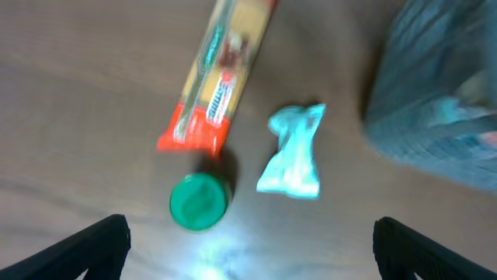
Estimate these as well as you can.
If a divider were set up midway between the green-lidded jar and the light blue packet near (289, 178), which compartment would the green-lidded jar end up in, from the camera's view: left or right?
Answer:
left
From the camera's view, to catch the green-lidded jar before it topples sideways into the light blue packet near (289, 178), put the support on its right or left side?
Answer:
right
